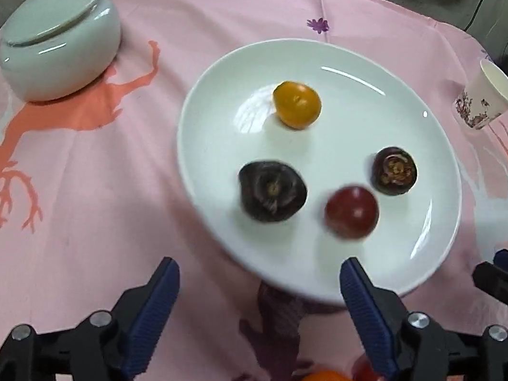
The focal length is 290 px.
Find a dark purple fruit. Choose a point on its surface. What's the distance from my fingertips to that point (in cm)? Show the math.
Where the fingertips would meet: at (258, 262), depth ≈ 13.1 cm
Dark purple fruit: at (273, 190), depth ≈ 20.1 cm
Ahead = object depth - fingertip depth = 20.1 - 13.1 = 7.0 cm
Right of the fingertips ≈ 1.0 cm
Down from the fingertips ≈ -3.1 cm
Straight-line distance = √(ahead² + right² + down²) = √(7.0² + 1.0² + (-3.1)²) = 7.7 cm
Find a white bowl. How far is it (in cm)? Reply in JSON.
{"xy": [60, 39], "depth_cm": 18.9}
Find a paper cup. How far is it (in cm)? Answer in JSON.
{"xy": [488, 96], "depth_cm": 25.9}
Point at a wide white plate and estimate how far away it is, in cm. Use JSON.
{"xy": [230, 126], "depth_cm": 24.4}
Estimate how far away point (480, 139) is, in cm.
31.1
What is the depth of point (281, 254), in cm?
20.1
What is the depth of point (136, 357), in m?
0.066
